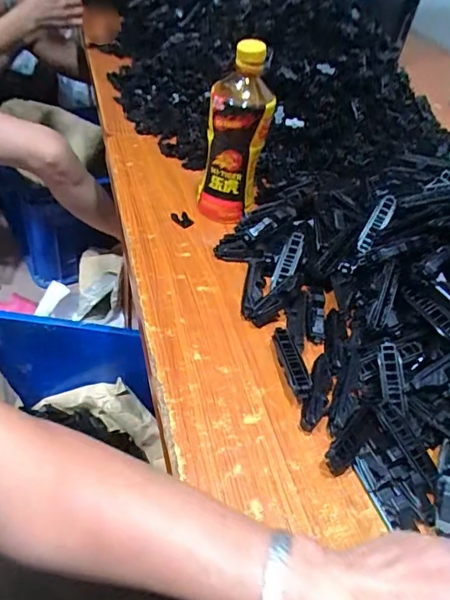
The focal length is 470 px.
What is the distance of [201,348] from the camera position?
448 mm

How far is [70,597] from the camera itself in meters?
0.391

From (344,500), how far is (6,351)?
0.690 meters

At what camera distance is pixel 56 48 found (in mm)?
1374

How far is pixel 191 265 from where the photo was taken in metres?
0.526

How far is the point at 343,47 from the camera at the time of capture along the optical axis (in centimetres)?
68.5

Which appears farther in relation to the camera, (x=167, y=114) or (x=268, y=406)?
(x=167, y=114)

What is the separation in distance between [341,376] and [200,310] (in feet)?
0.511

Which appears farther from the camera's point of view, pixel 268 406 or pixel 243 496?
pixel 268 406

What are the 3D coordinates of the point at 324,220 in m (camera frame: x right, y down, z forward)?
(0.116, -0.094, 0.555)

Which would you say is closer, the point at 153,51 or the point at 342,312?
the point at 342,312

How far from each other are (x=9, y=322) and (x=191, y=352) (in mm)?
520

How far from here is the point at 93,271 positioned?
1.135 meters

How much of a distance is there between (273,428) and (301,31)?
0.577 meters

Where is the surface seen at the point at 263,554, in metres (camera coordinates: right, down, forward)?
(0.021, 0.141, 0.261)

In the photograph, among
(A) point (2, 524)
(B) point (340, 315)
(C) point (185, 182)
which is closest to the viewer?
(A) point (2, 524)

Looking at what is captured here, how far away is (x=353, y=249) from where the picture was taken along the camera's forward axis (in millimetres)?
521

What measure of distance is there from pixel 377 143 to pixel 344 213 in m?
0.227

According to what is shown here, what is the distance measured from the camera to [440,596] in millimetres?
247

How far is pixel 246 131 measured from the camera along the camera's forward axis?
0.510 metres

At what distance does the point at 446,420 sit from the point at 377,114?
48.8 centimetres

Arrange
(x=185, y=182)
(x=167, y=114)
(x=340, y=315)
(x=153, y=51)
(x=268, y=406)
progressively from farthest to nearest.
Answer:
1. (x=153, y=51)
2. (x=167, y=114)
3. (x=185, y=182)
4. (x=340, y=315)
5. (x=268, y=406)

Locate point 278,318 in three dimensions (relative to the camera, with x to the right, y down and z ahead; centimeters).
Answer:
(5.4, 1.9, 48.4)
